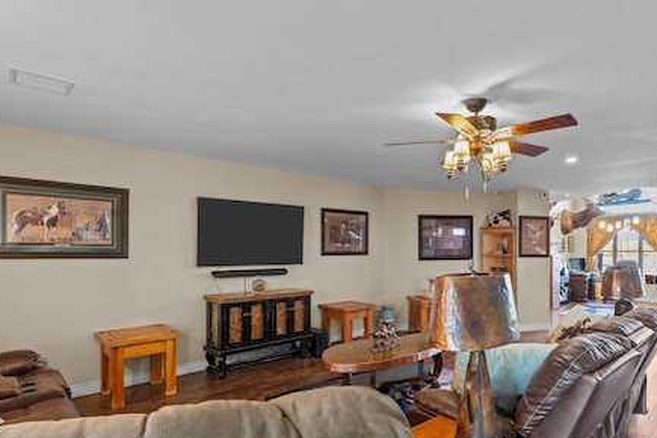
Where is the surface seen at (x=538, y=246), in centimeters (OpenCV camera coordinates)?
(357, 48, 651)

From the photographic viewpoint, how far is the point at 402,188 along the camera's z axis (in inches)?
256

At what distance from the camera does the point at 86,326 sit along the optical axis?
399 cm

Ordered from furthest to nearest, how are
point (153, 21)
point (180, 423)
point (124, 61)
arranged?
point (124, 61) → point (153, 21) → point (180, 423)

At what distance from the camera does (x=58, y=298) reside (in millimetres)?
3888

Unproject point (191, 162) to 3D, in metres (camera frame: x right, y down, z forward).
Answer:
(-1.46, -0.59, 4.70)

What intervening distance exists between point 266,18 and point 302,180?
3.68 meters

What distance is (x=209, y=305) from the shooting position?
4687 mm

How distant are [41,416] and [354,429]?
2.11 metres

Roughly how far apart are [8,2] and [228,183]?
307 centimetres

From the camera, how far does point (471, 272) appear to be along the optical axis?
4.85 ft

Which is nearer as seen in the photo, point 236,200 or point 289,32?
point 289,32

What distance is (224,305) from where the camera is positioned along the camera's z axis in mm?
4443

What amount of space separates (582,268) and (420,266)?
719cm

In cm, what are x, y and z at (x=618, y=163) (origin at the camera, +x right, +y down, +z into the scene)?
(336, -64, 441)

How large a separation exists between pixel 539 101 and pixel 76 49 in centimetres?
273

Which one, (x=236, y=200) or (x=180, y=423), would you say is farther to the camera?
(x=236, y=200)

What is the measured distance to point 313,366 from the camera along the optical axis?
4.68 metres

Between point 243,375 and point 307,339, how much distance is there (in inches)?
36.0

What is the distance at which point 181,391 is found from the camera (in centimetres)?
397

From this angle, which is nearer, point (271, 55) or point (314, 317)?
point (271, 55)

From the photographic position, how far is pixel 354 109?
119 inches

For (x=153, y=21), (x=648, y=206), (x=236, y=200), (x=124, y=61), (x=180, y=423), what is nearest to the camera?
(x=180, y=423)
